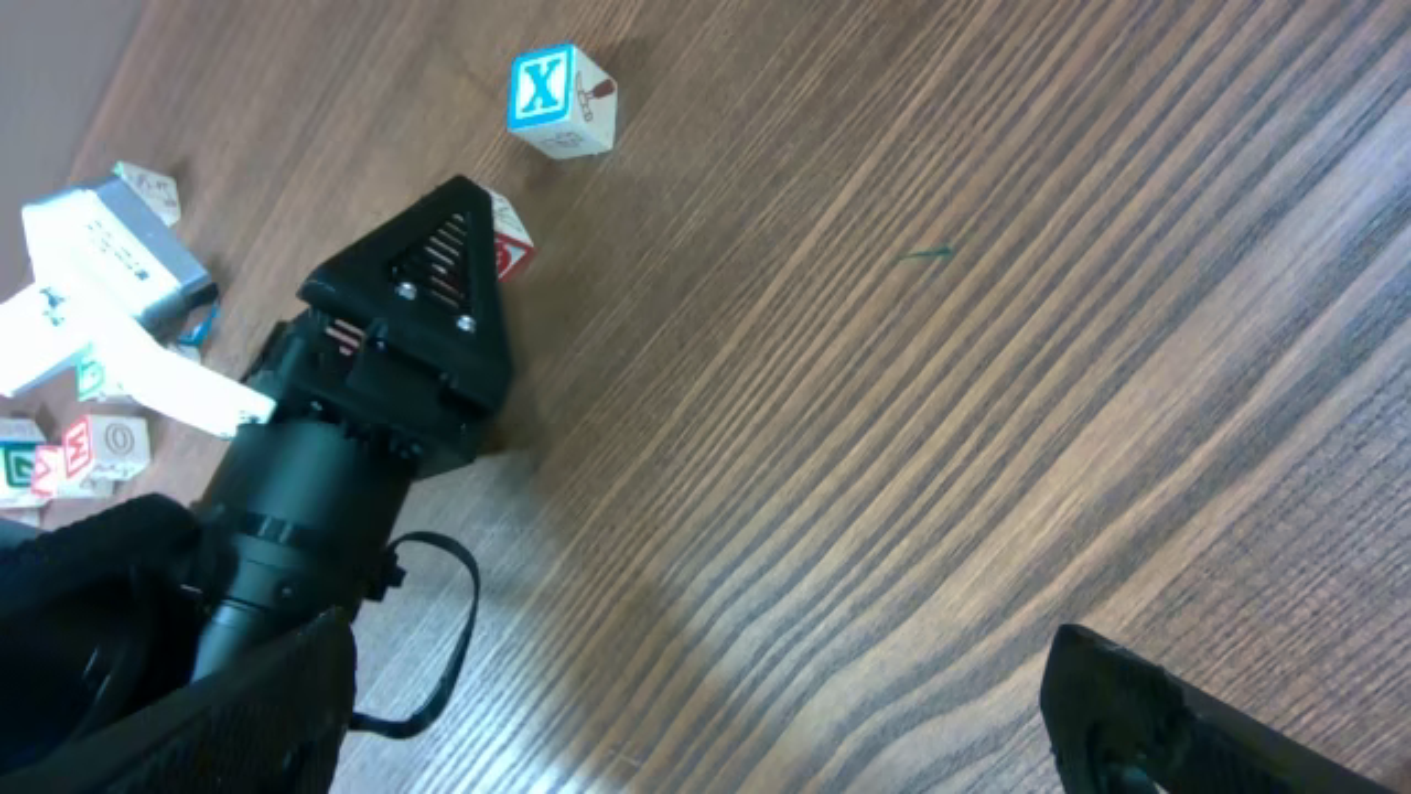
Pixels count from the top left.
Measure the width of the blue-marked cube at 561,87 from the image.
1.6 in
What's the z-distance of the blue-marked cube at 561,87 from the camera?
10.3 in
